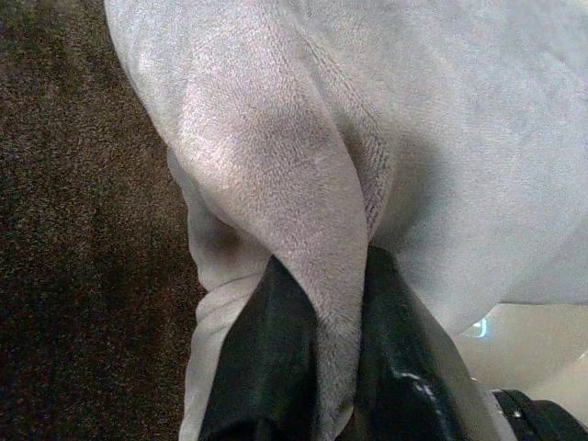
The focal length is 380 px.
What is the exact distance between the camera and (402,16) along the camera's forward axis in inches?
4.01

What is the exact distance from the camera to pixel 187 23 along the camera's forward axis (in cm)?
8.4

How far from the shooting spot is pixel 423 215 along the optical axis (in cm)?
9.9

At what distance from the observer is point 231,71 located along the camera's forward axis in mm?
77

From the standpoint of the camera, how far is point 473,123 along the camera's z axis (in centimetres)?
9.8

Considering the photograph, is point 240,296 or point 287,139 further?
point 240,296

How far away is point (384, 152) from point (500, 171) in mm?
41

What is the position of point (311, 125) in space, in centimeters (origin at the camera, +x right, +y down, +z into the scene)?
(0.2, -1.8, 7.0)

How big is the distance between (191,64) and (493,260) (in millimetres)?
99

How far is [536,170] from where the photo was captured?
0.347 ft

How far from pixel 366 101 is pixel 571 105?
0.259 ft

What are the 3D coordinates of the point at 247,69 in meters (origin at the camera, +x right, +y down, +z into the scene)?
(-0.010, -0.031, 0.075)

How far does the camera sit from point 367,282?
68 mm

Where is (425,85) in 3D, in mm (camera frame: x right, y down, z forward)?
(32, -34, 95)

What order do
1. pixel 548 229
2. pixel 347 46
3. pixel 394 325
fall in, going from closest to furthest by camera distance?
pixel 394 325 → pixel 347 46 → pixel 548 229

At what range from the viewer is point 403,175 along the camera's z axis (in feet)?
0.300

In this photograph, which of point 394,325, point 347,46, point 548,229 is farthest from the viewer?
point 548,229

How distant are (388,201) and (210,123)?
0.041 metres

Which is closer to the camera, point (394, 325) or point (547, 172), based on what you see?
point (394, 325)

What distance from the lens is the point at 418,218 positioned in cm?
9.9

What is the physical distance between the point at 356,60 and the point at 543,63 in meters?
0.073

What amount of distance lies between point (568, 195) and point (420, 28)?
2.63 inches

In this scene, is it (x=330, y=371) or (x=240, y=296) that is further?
(x=240, y=296)
